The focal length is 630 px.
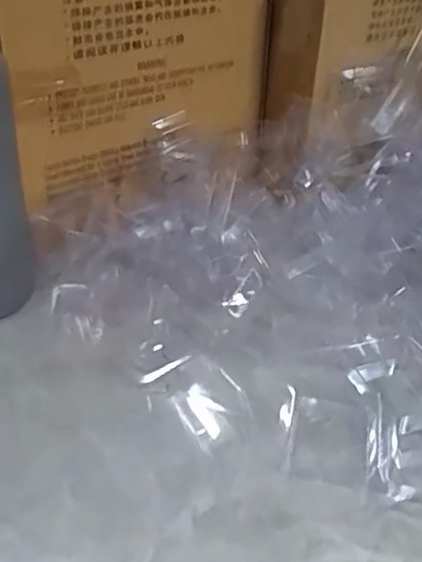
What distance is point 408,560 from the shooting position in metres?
0.39

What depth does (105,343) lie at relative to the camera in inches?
20.79

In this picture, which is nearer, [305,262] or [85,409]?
[85,409]

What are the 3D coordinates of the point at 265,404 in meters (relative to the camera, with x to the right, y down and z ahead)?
(0.041, 0.091, 0.483)

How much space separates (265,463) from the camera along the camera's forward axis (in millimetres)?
441

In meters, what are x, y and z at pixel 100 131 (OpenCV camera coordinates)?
(-0.106, -0.145, 0.596)

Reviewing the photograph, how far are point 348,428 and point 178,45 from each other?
1.261ft

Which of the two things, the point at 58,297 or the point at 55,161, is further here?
the point at 55,161

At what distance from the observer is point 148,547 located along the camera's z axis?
398 millimetres

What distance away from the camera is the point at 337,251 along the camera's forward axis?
60.6 centimetres

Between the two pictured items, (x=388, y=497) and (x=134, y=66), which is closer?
(x=388, y=497)

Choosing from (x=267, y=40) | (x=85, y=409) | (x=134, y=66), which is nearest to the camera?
(x=85, y=409)

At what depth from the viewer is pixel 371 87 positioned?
68.4 cm

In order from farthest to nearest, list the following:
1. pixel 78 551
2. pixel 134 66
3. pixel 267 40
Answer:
pixel 267 40, pixel 134 66, pixel 78 551

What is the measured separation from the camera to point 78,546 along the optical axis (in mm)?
397

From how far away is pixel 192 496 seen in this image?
0.42m

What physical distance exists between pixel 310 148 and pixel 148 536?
0.39m

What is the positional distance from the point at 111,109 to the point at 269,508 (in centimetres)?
37.8

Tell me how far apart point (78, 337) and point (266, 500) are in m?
0.20

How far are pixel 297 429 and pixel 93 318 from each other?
0.631ft

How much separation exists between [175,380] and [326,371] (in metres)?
0.12

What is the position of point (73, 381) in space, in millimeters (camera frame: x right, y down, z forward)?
(-105, 76, 498)

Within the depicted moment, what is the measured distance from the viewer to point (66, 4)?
520 mm
